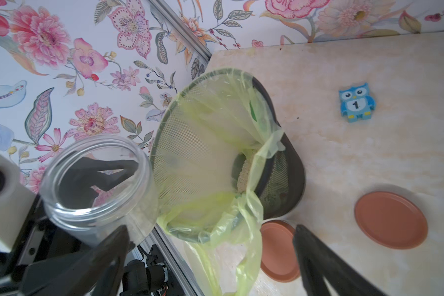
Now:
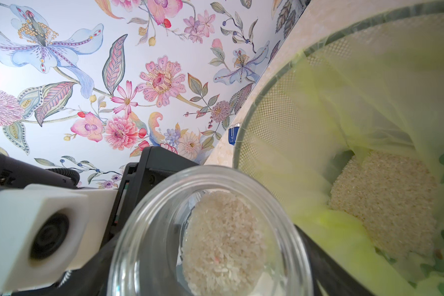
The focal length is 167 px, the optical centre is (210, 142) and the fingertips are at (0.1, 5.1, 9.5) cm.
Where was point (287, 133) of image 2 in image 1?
[189, 146]
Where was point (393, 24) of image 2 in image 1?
[210, 79]
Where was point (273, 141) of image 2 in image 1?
[180, 152]
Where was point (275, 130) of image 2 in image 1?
[181, 145]
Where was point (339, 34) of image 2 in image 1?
[193, 84]
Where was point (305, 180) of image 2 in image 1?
[214, 179]
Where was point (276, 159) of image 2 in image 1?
[184, 165]
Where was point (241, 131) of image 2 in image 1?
[153, 148]
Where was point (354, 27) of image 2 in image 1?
[198, 80]
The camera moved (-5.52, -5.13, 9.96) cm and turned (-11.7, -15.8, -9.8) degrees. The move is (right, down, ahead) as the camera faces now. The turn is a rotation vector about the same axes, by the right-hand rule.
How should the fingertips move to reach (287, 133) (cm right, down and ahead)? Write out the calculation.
In image 1: (189, 146)
Lens distortion: small
Without the rotation = (189, 146) rotated by (11.7, 15.8, 9.8) degrees = (238, 112)
Disparity in x = 238 - 287 = -49 px
Pixels from centre = 238 - 210 = 28 px
Depth = (focal length · move right - pixels from centre · move ahead) / disparity = (167 · (-5.52) - 28 · 9.96) / (-49) = (-921.84 - 278.88) / (-49) = -1200.72 / (-49) = 24.5 cm
Right of the camera = (x - centre x) · depth / focal length = (287 - 210) · 24.5 / 167 = 11.3 cm
Down from the camera = (y - centre y) · depth / focal length = (133 - 142) · 24.5 / 167 = -1.3 cm
From the fingertips = (right, down, depth) - fingertips = (11.3, -1.3, 24.5) - (0.1, 5.1, 9.5) = (11.2, -6.4, 15.0) cm
Between the fingers? no
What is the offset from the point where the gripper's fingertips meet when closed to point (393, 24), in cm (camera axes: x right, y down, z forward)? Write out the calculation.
In image 1: (210, 79)
Lens distortion: small
Without the rotation = (210, 79) rotated by (11.7, 15.8, 9.8) degrees = (276, 37)
Disparity in x = 276 - 393 = -117 px
Pixels from centre = 276 - 210 = 66 px
Depth = (focal length · move right - pixels from centre · move ahead) / disparity = (167 · (-5.52) - 66 · 9.96) / (-117) = (-921.84 - 657.36) / (-117) = -1579.2 / (-117) = 13.5 cm
Right of the camera ≈ 14.9 cm
Down from the camera ≈ -8.9 cm
From the fingertips = (right, down, depth) - fingertips = (14.9, -8.9, 13.5) - (0.1, 5.1, 9.5) = (14.8, -14.0, 4.0) cm
Between the fingers? no
